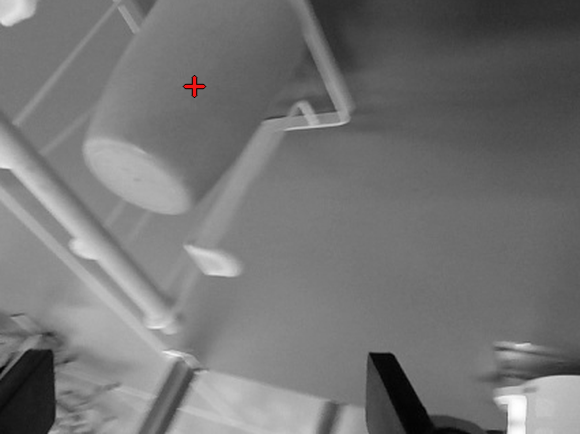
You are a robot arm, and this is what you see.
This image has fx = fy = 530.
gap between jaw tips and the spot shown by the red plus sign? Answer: 10.6 centimetres
